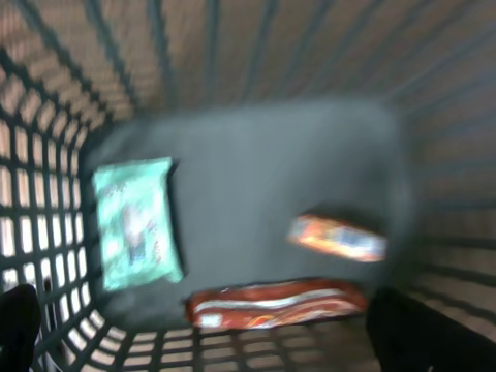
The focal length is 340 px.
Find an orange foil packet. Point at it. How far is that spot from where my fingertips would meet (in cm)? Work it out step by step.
Where the fingertips would meet: at (196, 305), depth ≈ 9.5 cm
Orange foil packet: at (287, 303), depth ≈ 33.9 cm
Forward = object depth − fingertip depth = 33.9 − 9.5 = 24.4 cm
Right of the fingertips ≈ 8.9 cm
Down from the fingertips ≈ 8.4 cm
Total distance = √(forward² + right² + down²) = √(24.4² + 8.9² + 8.4²) = 27.3 cm
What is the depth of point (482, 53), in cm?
25.6
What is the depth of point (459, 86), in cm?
28.9
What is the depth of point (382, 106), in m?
0.377
